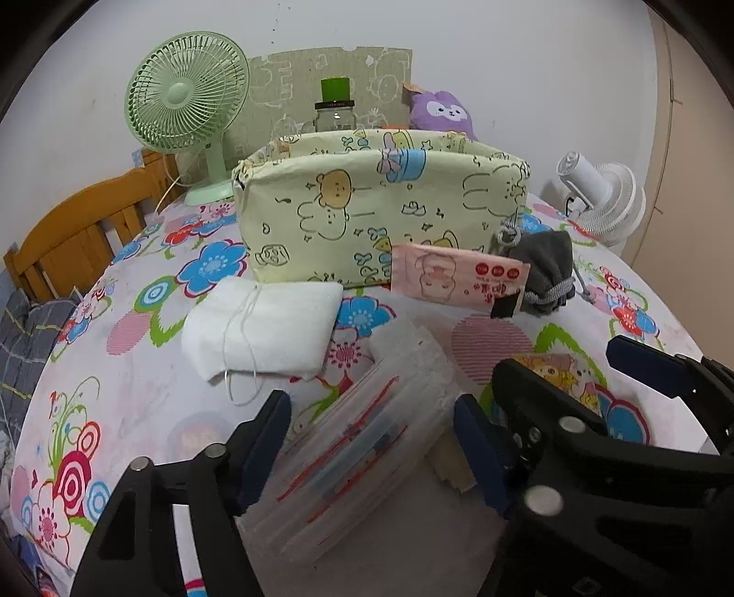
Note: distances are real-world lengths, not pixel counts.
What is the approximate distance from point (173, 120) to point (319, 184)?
1.184ft

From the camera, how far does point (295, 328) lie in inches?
5.69

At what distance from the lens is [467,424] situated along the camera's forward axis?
0.089 metres

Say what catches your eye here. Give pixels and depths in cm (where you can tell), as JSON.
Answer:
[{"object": "green desk fan", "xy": [184, 101]}, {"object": "yellow cartoon tissue pack", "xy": [564, 372], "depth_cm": 11.6}, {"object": "purple plush toy", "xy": [441, 113], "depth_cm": 43.9}, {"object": "pink tissue pack", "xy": [454, 280], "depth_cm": 17.6}, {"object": "folded white cloth", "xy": [262, 326], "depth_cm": 14.0}, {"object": "grey drawstring pouch", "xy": [546, 271], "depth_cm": 16.2}]

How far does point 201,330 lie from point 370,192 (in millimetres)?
124

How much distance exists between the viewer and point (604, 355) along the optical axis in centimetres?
15.1

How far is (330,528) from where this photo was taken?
93 mm

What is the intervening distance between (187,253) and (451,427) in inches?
12.17

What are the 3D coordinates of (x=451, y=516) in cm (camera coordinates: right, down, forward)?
(3.4, 8.2, 9.5)

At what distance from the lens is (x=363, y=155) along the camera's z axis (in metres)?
0.135

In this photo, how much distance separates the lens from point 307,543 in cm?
8.8

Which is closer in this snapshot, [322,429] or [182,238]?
[322,429]

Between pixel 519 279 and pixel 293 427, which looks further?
pixel 519 279

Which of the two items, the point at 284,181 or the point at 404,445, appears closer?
the point at 404,445

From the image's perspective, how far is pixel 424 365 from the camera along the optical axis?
134 mm

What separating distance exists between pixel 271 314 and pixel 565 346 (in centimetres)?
18.9

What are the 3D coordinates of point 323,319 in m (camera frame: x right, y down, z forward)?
(-0.026, -0.001, 0.156)

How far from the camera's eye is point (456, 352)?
0.160 meters
